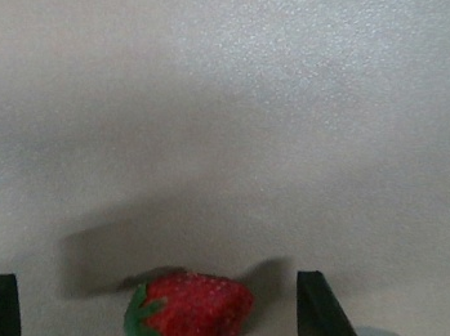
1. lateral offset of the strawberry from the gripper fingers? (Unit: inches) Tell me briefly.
Something like 0.3 inches to the right.
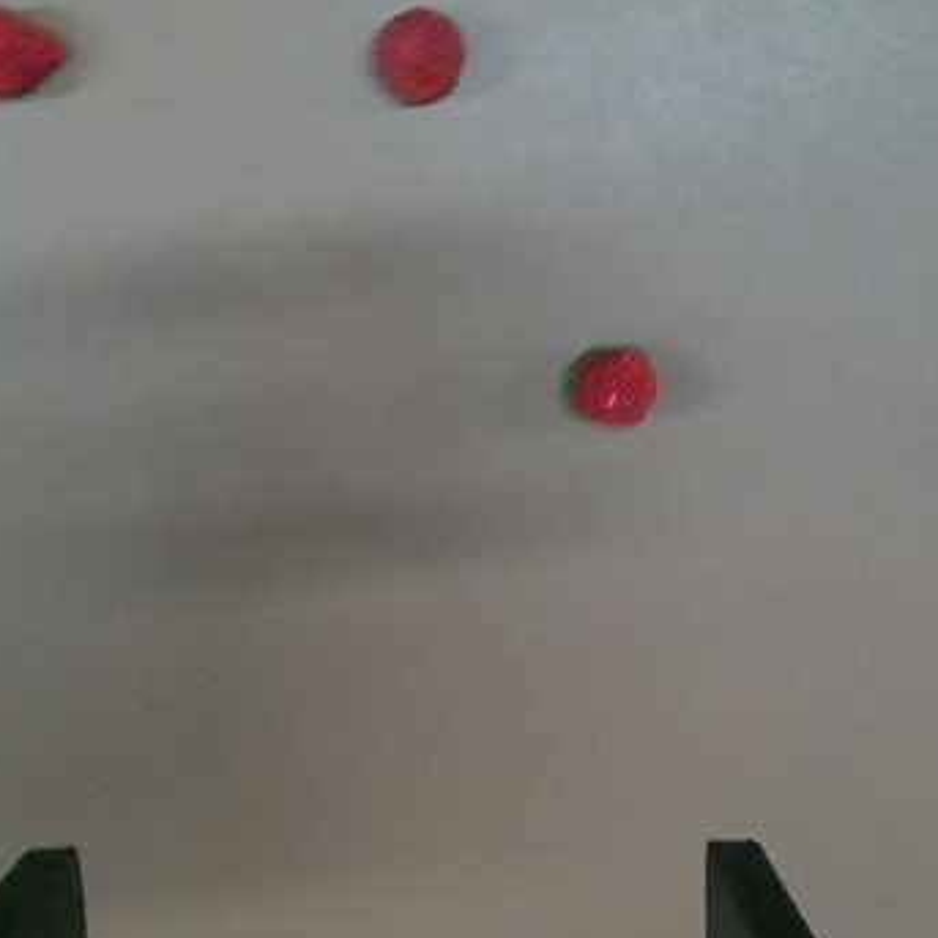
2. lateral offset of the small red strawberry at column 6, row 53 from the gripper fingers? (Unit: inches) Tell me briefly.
Something like 5.9 inches to the left.
